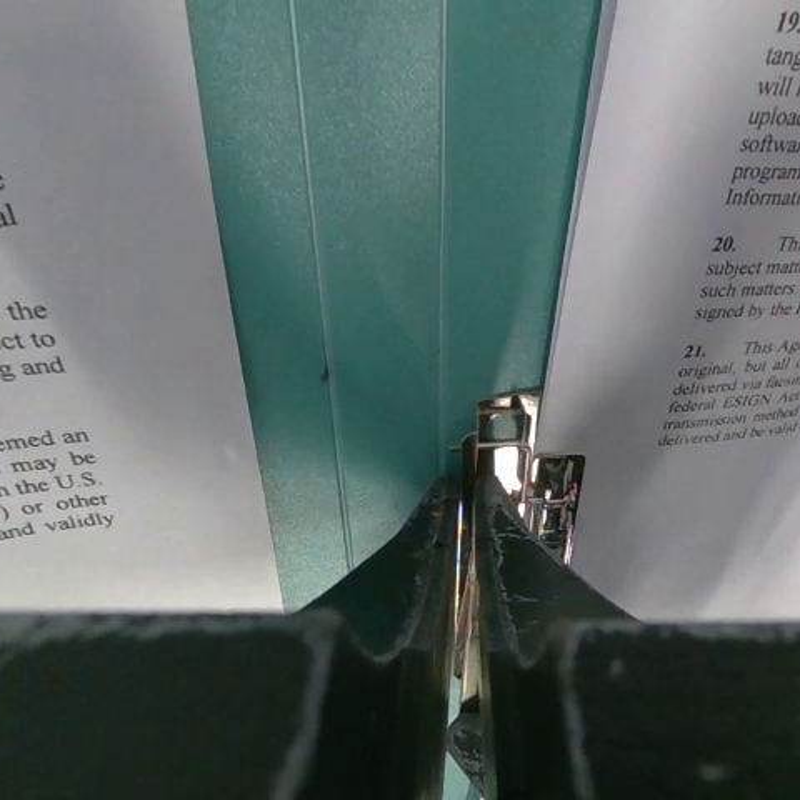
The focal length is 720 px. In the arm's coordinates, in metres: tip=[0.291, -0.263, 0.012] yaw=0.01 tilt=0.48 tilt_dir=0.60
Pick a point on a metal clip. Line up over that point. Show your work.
Metal clip: pixel (517, 440)
Where the gripper would land: (464, 493)
Gap right in the image ≈ 0.011 m
Gap up in the image ≈ 0.011 m
Image right, in the arm's axes = (cos(yaw), sin(yaw)) = (cos(0.01), sin(0.01)) = (1.000, 0.010)
Image up, in the arm's axes = (-sin(yaw), cos(yaw)) = (-0.010, 1.000)
Move = gap right × image right + gap up × image up = 0.011 × (1.000, 0.010) + 0.011 × (-0.010, 1.000) = (0.011, 0.011) m
Target = tip + move = (0.291, -0.263) + (0.011, 0.011) = (0.302, -0.252) m
Distance to move = √(0.011² + 0.011²) = 0.016 m
Already lined up (within 0.02 m)? 0.016 < 0.02, so yes
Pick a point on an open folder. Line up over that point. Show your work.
Open folder: pixel (379, 250)
Where the gripper would land: (464, 493)
Gap right in the image ≈ -0.014 m
Gap up in the image ≈ 0.056 m
Image right, in the arm's axes = (cos(yaw), sin(yaw)) = (cos(0.01), sin(0.01)) = (1.000, 0.010)
Image up, in the arm's axes = (-sin(yaw), cos(yaw)) = (-0.010, 1.000)
Move = gap right × image right + gap up × image up = -0.014 × (1.000, 0.010) + 0.056 × (-0.010, 1.000) = (-0.015, 0.056) m
Target = tip + move = (0.291, -0.263) + (-0.015, 0.056) = (0.276, -0.207) m
Distance to move = √((-0.015)² + 0.056²) = 0.058 m
Already lined up (within 0.02 m)? 0.058 ≥ 0.02, so no
